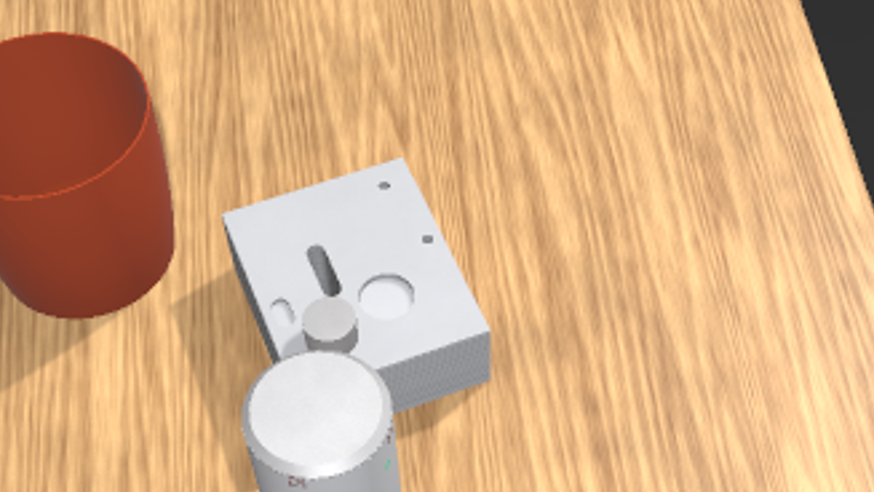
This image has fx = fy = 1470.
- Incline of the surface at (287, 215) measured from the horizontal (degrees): 0°
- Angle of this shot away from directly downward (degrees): 38°
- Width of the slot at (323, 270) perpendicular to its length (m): 0.01 metres
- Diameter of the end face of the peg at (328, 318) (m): 0.03 metres
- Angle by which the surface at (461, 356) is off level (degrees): 90°
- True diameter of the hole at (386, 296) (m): 0.03 metres
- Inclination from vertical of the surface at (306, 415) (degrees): 90°
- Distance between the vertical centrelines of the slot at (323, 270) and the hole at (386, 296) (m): 0.04 metres
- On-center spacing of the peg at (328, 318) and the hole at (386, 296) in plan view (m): 0.04 metres
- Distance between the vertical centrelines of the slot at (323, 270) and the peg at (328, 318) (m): 0.04 metres
